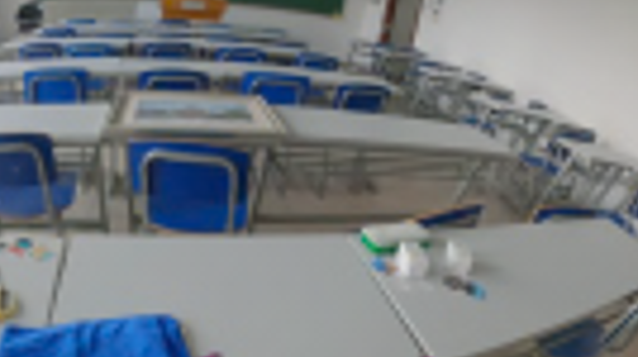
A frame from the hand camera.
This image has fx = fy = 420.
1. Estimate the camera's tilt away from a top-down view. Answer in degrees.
About 66°
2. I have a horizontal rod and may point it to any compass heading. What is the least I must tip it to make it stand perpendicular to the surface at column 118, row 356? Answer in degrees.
About 88°
